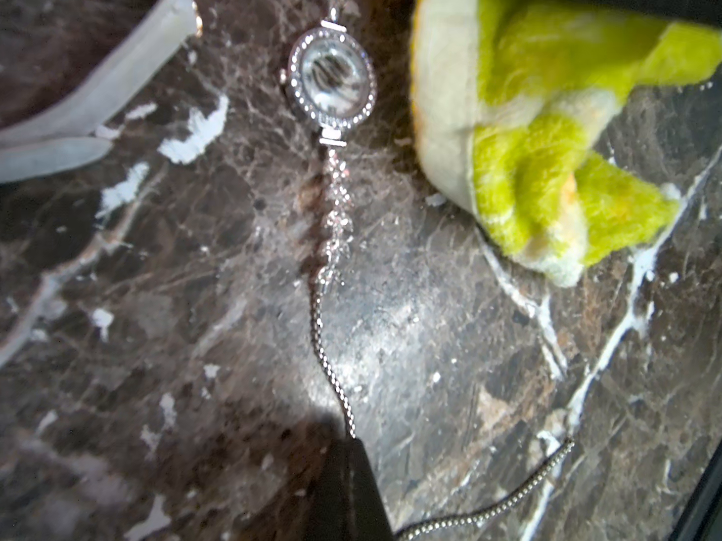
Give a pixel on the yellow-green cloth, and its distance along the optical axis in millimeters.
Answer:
(543,150), 93 millimeters

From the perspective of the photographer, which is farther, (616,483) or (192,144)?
(616,483)

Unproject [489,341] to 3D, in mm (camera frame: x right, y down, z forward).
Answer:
(46, 24, 122)

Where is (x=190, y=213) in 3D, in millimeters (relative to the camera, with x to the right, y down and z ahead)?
(-43, -13, 82)

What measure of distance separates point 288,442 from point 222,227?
0.192 feet

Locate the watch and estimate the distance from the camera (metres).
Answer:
[331,195], 0.097 metres

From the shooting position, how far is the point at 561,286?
136mm

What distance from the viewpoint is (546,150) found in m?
0.093

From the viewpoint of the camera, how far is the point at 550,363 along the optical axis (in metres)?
0.135

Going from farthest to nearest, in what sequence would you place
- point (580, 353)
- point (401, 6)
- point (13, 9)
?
point (580, 353)
point (401, 6)
point (13, 9)

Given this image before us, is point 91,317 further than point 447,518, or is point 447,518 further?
point 447,518

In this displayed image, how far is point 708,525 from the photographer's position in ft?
0.595

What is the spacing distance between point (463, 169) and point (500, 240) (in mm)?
26

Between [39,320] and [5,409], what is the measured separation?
18mm

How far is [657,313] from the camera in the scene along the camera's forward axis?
0.165 m

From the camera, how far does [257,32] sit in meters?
0.089

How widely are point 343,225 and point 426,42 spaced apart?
50 millimetres

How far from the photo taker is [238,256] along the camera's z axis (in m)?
0.087

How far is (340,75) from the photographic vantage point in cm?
9.8
